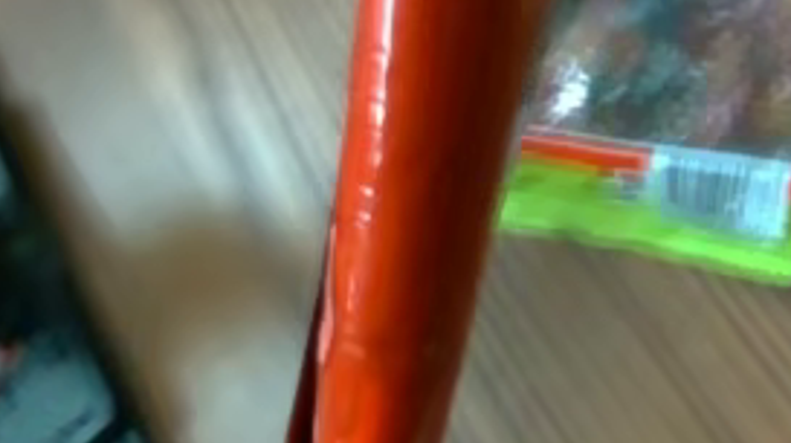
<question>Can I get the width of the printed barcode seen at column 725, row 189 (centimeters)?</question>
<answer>2.2</answer>
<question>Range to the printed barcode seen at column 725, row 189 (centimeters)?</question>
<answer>26.9</answer>
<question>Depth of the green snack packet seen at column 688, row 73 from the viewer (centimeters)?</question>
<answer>27.5</answer>
